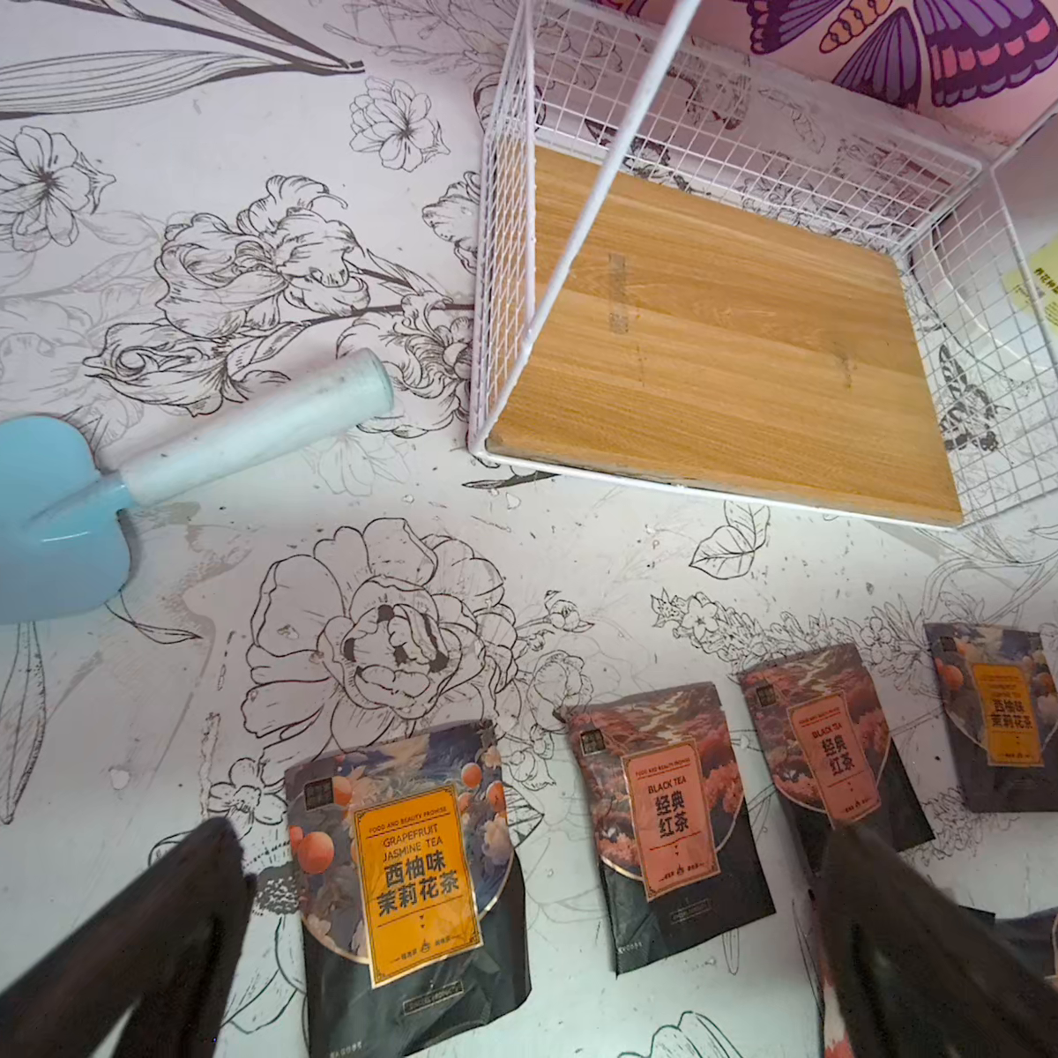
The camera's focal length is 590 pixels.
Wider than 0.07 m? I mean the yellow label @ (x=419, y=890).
no
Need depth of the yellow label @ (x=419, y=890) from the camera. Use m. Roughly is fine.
0.20 m
